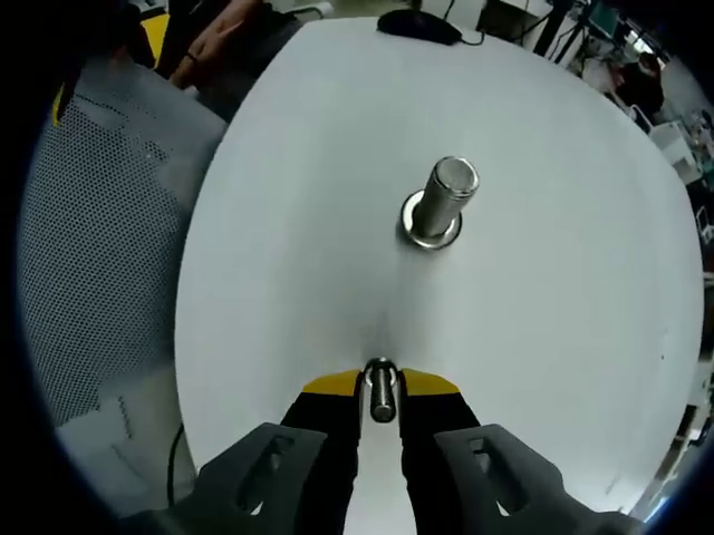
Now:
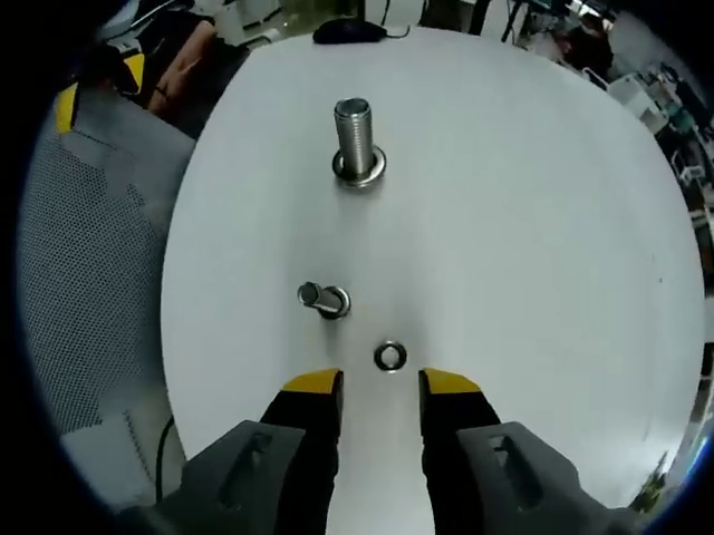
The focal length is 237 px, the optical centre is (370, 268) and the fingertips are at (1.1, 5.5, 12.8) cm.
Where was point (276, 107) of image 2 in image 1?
[326, 100]
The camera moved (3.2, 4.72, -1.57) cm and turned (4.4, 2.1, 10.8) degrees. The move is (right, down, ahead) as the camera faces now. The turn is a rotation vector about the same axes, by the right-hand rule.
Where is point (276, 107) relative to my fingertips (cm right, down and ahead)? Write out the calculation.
In image 1: (326, 100)
Lens distortion: too large to triangulate
Estimated depth ≈ 19.1 cm
Right of the camera ≈ -9.9 cm
Down from the camera ≈ -16.8 cm
From the fingertips = (right, down, depth) - fingertips = (-9.9, -16.8, 19.1) - (1.1, 5.5, 12.8) = (-11.0, -22.3, 6.3) cm
If I closed now, would that point be between the fingertips? no
